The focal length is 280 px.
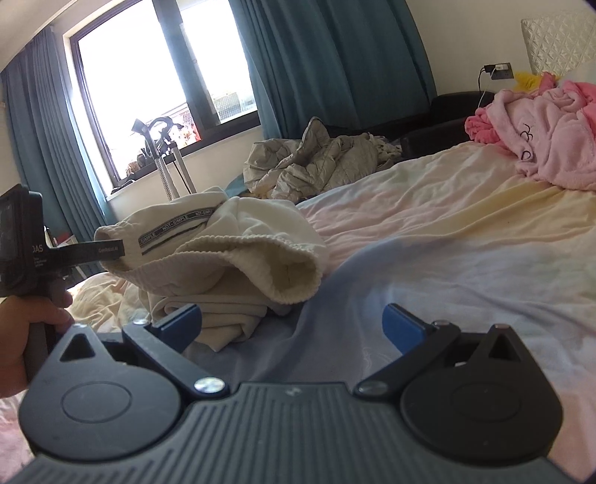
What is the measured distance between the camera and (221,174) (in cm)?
163.6

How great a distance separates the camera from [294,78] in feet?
4.62

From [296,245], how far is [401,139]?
0.96 meters

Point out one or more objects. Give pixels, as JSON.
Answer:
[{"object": "fluffy pink robe", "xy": [548, 130]}]

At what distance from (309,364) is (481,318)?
0.17 metres

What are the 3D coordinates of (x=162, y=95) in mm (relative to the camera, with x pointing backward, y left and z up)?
(-1552, 913, 1023)

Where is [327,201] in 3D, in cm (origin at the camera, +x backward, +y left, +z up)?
(-57.1, -6.7, 8.9)

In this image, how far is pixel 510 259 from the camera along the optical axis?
0.851 ft

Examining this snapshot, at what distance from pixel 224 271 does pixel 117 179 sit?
191.3 centimetres

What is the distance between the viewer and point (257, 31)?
1263 millimetres

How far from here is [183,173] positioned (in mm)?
1275

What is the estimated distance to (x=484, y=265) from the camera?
271 mm

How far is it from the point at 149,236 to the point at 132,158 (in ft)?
5.98

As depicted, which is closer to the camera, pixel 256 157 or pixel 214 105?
pixel 256 157

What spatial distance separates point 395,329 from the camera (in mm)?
111

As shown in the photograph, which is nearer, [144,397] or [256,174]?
[144,397]

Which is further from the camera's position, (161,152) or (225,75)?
(225,75)

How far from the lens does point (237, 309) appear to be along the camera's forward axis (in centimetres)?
29.9
